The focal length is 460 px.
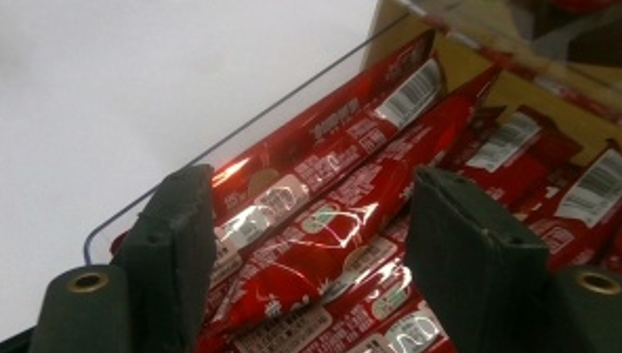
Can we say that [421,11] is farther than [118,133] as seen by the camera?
No

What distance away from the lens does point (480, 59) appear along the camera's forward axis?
18.4 cm

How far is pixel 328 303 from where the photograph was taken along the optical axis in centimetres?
12.8

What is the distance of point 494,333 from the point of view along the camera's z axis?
0.238ft

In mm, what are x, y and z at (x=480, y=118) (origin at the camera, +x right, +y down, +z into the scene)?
(64, -22, 181)

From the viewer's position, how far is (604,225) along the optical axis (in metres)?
0.144

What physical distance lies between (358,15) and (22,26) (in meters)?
0.242

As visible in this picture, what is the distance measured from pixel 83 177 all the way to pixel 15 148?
4.3 centimetres

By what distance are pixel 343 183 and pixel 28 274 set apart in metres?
0.134

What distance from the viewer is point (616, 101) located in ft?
0.408

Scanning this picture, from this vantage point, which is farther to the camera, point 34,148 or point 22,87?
point 22,87

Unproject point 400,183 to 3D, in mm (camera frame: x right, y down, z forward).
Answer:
(27, 2, 145)

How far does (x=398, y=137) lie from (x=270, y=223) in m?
0.055

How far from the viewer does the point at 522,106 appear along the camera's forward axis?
0.590ft

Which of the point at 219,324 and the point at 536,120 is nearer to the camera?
the point at 219,324

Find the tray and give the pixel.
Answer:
[288, 110]

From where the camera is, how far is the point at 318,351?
12.0cm

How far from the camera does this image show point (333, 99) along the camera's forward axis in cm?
16.5
